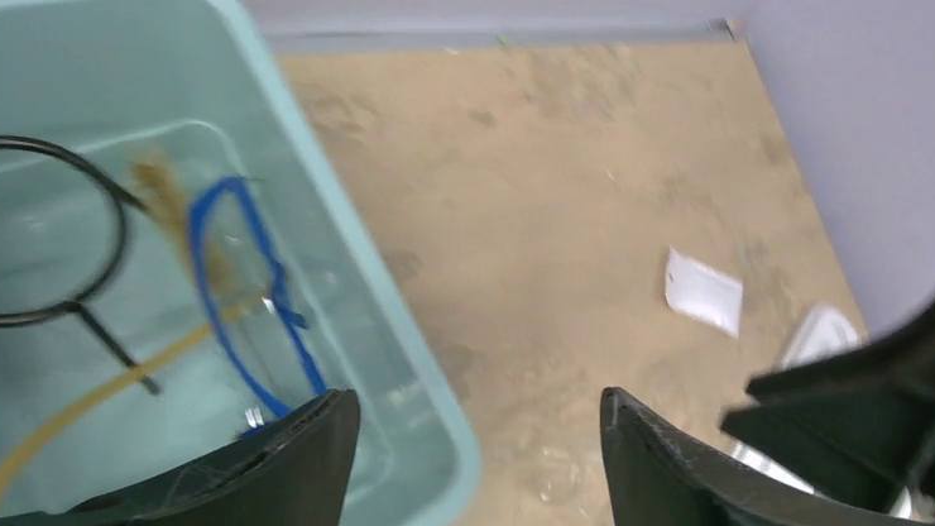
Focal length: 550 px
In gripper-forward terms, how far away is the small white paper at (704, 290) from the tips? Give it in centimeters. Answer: 29.5 cm
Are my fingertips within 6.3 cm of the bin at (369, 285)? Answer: No
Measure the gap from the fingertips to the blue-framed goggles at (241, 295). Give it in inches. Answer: 9.9 in
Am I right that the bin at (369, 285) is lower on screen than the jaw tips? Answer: No
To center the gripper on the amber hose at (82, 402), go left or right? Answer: Left
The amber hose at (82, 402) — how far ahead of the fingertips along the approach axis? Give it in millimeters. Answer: 89 mm
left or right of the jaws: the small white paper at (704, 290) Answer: Right
